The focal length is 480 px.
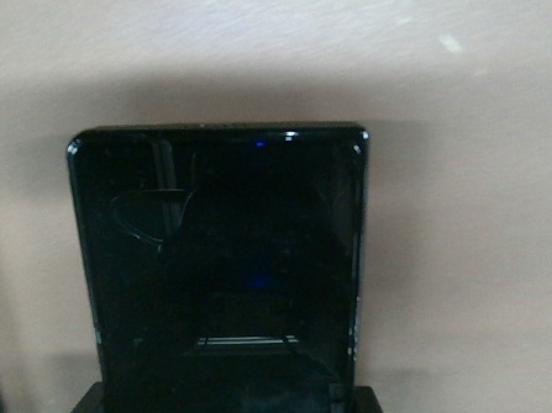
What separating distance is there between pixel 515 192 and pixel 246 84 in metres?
0.077

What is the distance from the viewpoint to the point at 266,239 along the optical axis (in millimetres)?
116

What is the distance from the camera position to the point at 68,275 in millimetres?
140

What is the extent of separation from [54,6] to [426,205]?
10.8cm

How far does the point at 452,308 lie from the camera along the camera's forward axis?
0.459 ft

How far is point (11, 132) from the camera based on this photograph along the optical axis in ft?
0.421

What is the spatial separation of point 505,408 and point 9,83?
0.572 feet

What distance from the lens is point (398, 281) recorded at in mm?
138

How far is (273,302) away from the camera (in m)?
0.121

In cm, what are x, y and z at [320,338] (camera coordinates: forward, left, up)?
(12.5, -1.2, -3.5)

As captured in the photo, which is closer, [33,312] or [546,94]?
[546,94]

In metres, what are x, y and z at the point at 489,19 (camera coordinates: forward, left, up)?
(0.117, -0.051, 0.045)

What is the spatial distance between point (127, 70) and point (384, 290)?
93mm

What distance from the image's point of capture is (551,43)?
4.67 inches

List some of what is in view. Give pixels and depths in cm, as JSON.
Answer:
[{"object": "phone", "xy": [222, 276], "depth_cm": 11.9}]

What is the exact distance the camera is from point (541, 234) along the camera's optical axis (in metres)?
0.133

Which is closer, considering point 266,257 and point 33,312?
point 266,257
